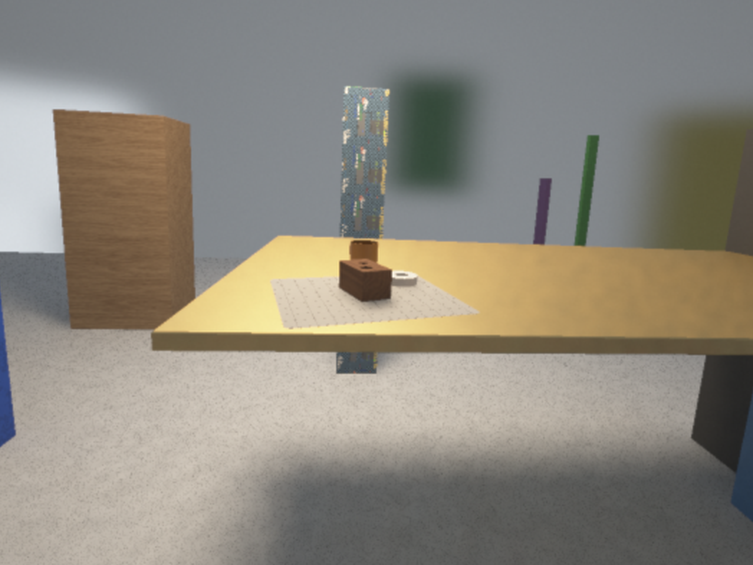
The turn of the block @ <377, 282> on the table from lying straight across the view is 62°.
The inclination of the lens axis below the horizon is 15°.
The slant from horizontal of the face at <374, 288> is 90°.
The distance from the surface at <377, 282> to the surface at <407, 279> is 0.129 m.
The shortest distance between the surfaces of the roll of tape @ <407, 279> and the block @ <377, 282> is 0.049 m.
